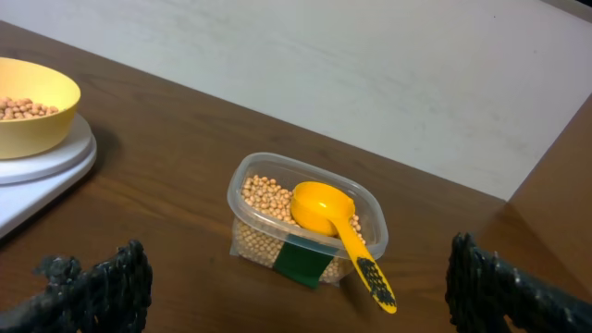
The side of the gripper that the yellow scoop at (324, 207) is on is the right.
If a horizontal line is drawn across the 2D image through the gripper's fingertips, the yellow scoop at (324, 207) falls above it.
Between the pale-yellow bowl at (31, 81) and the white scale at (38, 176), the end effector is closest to the white scale.
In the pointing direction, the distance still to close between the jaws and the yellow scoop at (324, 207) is 189 millimetres.
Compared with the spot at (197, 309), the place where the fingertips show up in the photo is higher.
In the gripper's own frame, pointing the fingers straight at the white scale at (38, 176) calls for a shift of 222 millimetres to the left and 45 millimetres down.
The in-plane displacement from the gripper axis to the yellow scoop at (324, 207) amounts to 30 millimetres to the right and 95 millimetres down.
